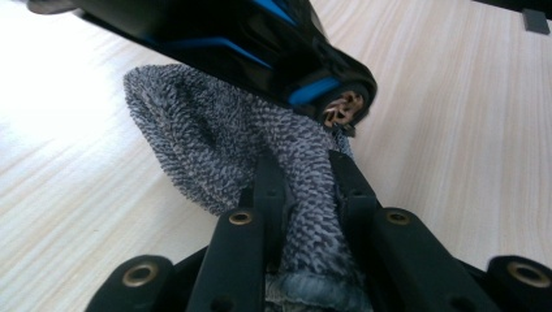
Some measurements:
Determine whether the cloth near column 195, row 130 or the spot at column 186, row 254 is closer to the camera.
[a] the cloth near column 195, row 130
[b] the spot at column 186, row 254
[a]
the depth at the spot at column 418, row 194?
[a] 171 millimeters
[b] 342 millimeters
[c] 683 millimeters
[a]
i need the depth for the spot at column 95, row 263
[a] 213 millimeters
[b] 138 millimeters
[b]
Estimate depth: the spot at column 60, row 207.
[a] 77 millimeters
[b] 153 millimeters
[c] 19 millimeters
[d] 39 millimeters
[b]
